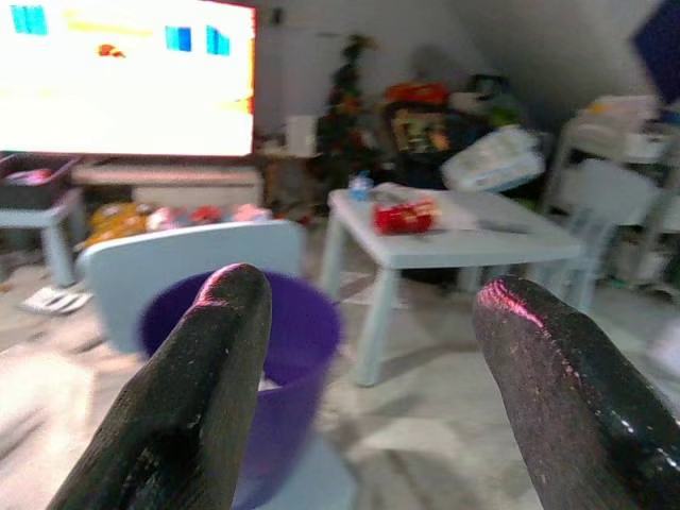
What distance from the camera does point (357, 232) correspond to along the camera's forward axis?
1.231m

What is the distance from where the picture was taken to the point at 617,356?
0.067 metres

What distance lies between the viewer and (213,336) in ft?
0.226

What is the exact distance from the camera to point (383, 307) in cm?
117.0

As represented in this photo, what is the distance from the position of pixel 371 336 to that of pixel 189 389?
3.841 ft

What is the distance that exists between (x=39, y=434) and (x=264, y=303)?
1.250m

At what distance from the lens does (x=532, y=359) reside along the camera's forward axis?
2.98 inches

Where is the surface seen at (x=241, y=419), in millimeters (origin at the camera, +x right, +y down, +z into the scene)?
(-18, 30, 77)

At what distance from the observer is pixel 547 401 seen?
0.235 feet

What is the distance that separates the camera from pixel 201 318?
7.3 centimetres

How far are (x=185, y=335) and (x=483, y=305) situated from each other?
64 millimetres

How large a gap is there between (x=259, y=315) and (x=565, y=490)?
2.43 inches

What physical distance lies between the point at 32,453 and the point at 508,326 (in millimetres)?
1256

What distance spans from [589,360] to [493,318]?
27mm

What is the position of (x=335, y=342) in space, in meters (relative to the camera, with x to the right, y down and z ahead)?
(-0.010, 0.139, 0.665)

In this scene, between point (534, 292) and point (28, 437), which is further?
point (28, 437)

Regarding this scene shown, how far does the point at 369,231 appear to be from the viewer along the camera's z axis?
1.215 meters

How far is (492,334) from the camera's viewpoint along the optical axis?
3.60 inches

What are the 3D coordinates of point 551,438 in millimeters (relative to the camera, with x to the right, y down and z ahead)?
(35, 31, 71)
